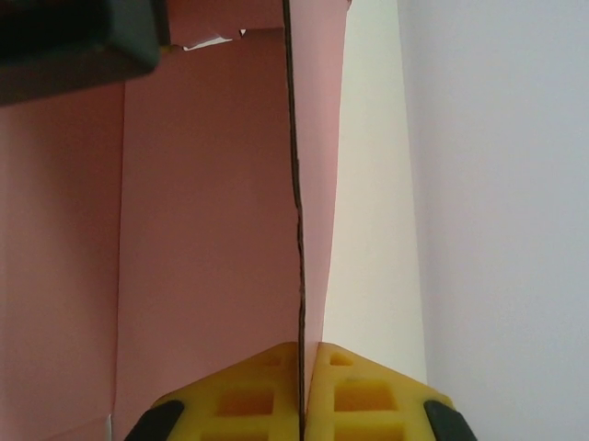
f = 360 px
Q: Estimate how far from the lens the box at <212, 230> is.
A: Roughly 15.7 cm.
Q: 8.6 cm — is point <277, 295> closer than that to the camera?
A: Nope.
Q: Point <268, 122> vs point <567, 333>: is the first one nearer the camera?
A: Yep.
